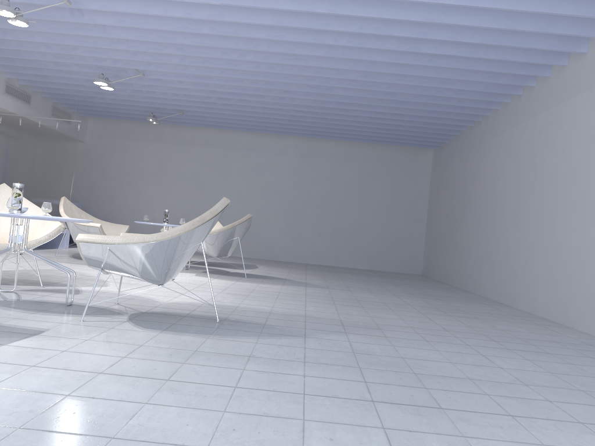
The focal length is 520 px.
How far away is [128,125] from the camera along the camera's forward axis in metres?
10.5

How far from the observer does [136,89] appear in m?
7.54

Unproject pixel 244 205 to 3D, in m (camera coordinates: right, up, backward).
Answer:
(-1.07, 0.36, -10.38)

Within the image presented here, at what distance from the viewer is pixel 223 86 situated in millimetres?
7164

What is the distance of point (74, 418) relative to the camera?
1.45 meters

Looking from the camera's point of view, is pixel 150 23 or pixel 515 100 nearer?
pixel 150 23

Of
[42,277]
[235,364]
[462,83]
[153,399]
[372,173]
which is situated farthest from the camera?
[372,173]

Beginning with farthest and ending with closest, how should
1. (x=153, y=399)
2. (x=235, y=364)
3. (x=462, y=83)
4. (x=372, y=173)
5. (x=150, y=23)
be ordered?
1. (x=372, y=173)
2. (x=462, y=83)
3. (x=150, y=23)
4. (x=235, y=364)
5. (x=153, y=399)

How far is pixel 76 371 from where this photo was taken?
6.15ft

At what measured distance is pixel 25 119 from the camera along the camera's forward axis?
838cm

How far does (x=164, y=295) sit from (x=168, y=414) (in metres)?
2.51

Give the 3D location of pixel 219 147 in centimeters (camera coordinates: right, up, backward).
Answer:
(-158, 153, -1042)

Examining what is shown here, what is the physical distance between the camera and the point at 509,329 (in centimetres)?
398

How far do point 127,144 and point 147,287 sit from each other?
6.78 metres

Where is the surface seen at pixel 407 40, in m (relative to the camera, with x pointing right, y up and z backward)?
(1.07, 1.78, -5.02)

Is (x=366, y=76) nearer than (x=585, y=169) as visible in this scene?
No

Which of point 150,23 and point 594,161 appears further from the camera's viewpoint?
point 150,23

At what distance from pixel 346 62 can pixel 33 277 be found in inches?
150

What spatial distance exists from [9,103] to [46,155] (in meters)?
0.93

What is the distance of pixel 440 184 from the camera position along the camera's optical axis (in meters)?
9.46

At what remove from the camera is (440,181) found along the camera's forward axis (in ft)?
31.3

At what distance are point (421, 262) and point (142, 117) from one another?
6.08 m

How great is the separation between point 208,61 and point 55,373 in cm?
493
